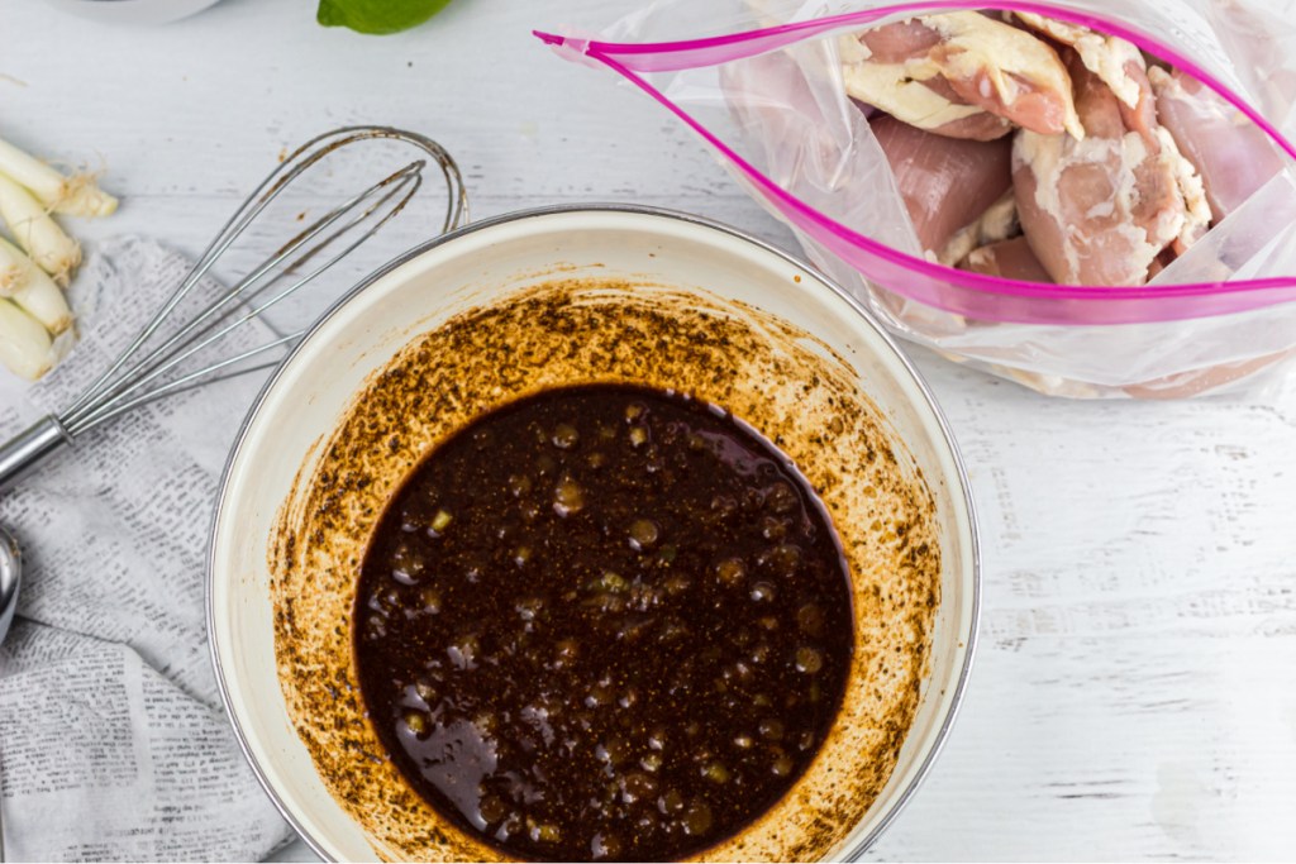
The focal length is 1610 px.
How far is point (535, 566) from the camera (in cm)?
44.8
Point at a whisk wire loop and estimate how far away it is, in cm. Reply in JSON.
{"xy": [251, 291], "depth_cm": 48.0}
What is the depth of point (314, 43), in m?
0.484
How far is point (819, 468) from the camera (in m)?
0.459
